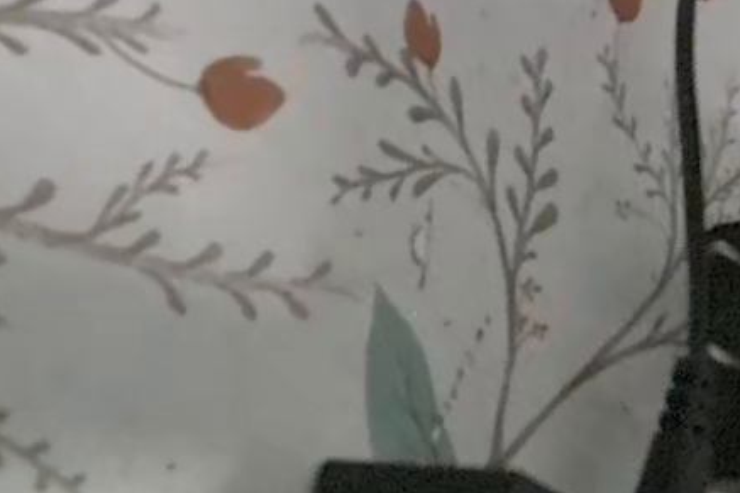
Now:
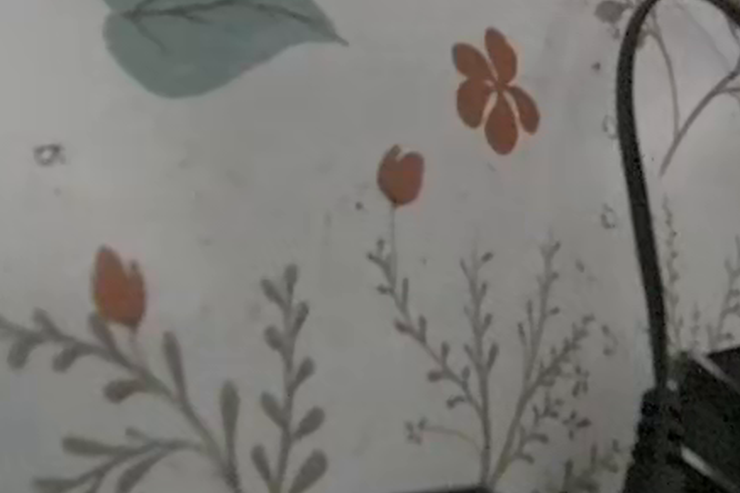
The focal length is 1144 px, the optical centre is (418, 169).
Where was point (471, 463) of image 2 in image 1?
[660, 249]
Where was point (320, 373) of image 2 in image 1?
[557, 142]
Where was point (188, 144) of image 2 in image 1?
out of view
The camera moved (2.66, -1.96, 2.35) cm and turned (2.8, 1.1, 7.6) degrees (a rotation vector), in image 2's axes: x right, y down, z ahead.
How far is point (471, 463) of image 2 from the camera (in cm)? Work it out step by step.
Match in image 1: (660, 249)
Lens distortion: small, but non-square pixels can throw off triangulation
Depth ≈ 13.9 cm
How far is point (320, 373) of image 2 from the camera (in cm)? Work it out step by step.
Match in image 1: (557, 142)
Lens distortion: small, but non-square pixels can throw off triangulation
Depth ≈ 12.8 cm
